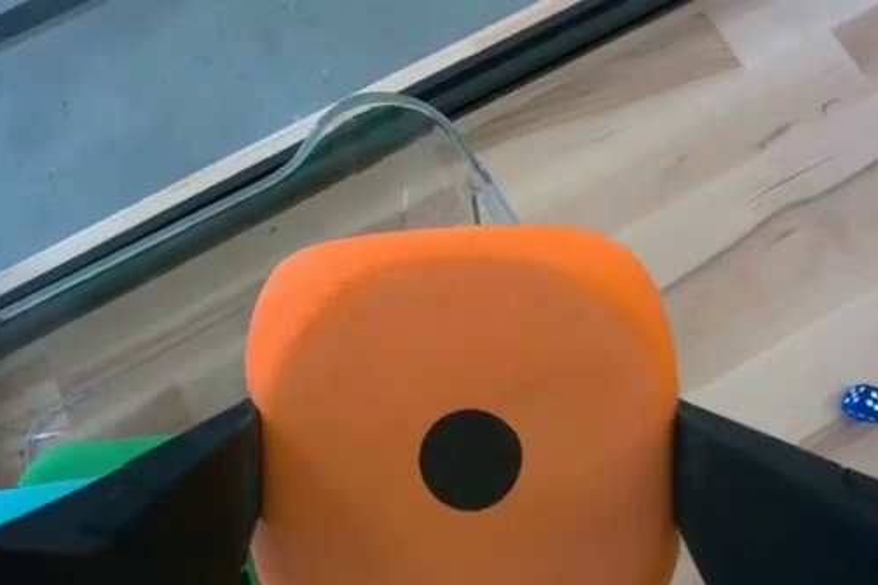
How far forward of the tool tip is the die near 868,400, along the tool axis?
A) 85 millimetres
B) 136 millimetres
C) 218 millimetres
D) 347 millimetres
B) 136 millimetres
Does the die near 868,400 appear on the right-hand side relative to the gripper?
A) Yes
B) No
A) Yes
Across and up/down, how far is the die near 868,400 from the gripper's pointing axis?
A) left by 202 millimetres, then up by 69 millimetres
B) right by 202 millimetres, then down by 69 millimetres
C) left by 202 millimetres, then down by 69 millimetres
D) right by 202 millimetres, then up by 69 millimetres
B) right by 202 millimetres, then down by 69 millimetres
